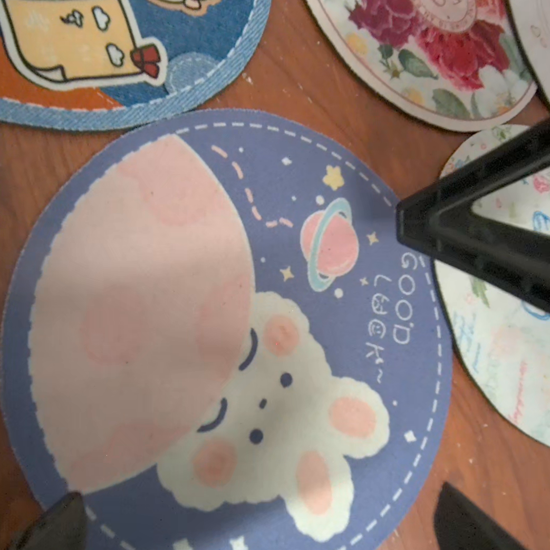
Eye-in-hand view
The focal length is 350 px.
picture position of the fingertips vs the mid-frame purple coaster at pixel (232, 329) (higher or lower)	Lower.
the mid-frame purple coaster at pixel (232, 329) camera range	13.8cm.
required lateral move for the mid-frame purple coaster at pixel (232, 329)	Left.
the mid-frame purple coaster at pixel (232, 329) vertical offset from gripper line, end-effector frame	Up: 1.6cm.
